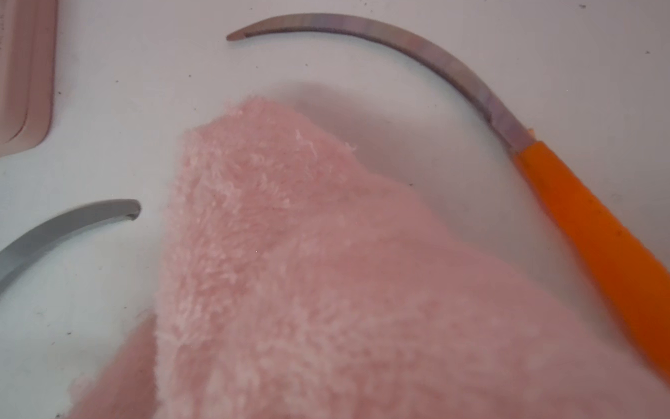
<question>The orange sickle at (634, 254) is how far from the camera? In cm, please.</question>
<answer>15.1 cm</answer>
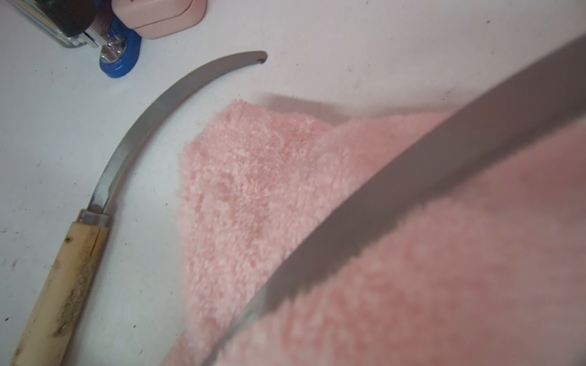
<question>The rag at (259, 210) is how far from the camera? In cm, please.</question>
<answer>8.4 cm</answer>
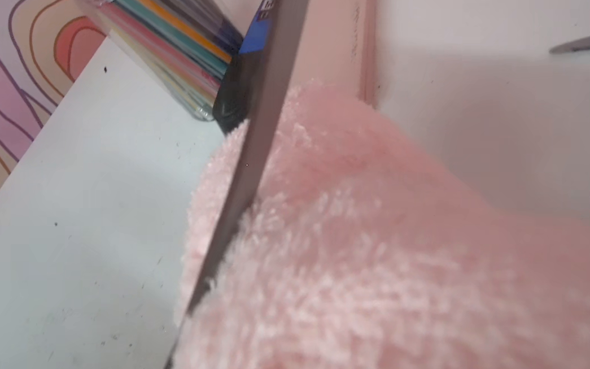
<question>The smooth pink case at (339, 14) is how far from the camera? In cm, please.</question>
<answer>28.6 cm</answer>
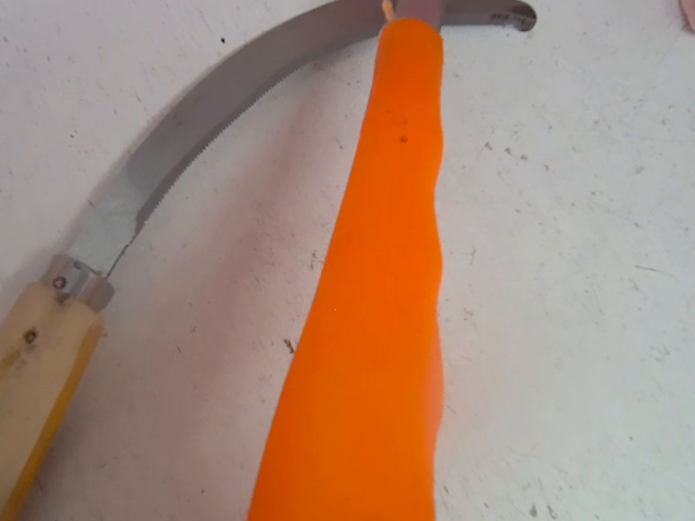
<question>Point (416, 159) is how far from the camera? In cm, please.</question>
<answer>12.3 cm</answer>
